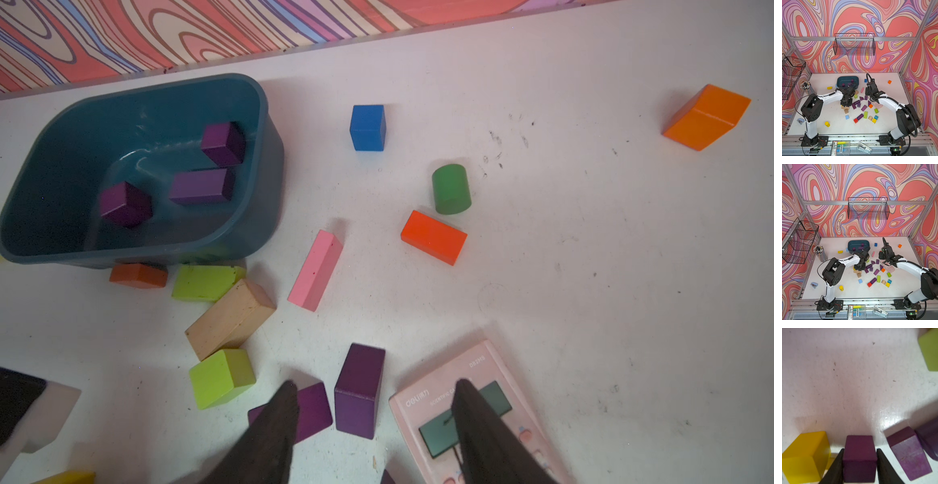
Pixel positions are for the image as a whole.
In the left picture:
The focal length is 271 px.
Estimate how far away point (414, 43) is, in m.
0.328
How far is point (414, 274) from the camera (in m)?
0.236
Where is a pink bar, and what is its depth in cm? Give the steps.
Pixel: (316, 269)
Opposite edges: (303, 264), (331, 276)
Span in pixels = √((331 - 303)² + (276 - 264)²) = 30 px
Actual span ≈ 2.6 cm
Distance from the camera = focal length · actual span / span in pixels = 271 · 2.6 / 30 = 23.5 cm
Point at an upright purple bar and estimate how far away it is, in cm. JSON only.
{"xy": [359, 390], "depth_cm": 18.8}
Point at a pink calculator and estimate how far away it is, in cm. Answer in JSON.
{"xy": [494, 364], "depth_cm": 18.9}
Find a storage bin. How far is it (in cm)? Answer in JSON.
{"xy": [260, 201], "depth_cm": 22.8}
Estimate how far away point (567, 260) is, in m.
0.221
